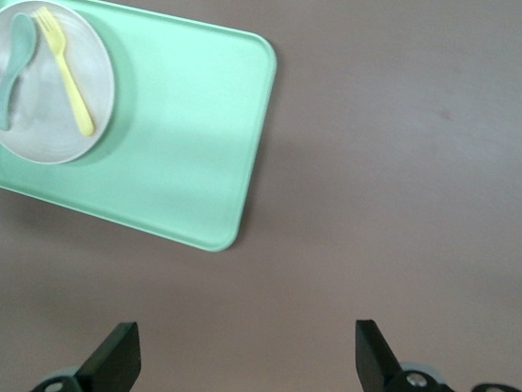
Does this frame include the tray? yes
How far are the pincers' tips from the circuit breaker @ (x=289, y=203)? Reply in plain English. The camera can't see the circuit breaker from here.
